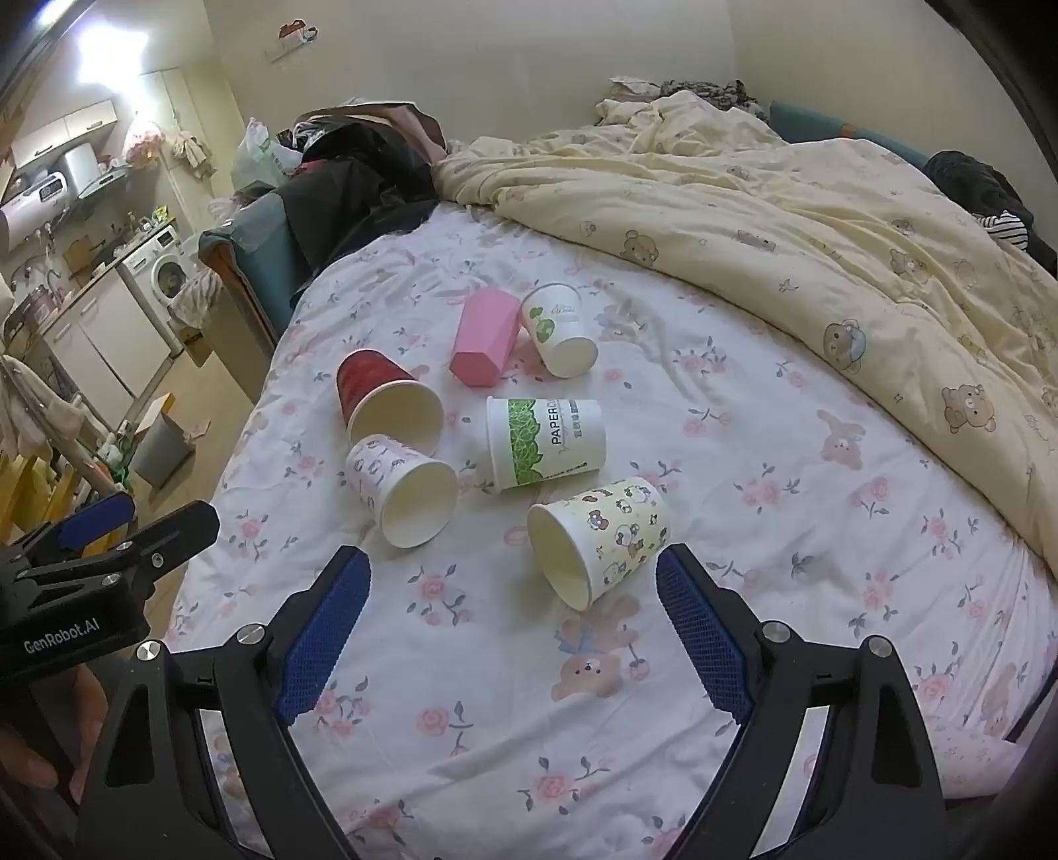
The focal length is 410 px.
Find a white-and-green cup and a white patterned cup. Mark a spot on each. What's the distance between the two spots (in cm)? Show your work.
White-and-green cup: pixel (537, 440), depth ≈ 28.0 cm
White patterned cup: pixel (409, 491), depth ≈ 27.2 cm
Difference in the image plane ≈ 9.5 cm
Depth difference = 28.0 - 27.2 = 0.8 cm
Distance = √(difference in the image plane² + depth difference²) = √(9.5² + 0.8²) = 9.5 cm
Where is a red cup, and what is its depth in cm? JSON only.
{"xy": [380, 398], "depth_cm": 30.3}
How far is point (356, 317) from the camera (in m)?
0.536
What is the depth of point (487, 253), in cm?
60.4
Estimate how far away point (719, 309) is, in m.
0.403
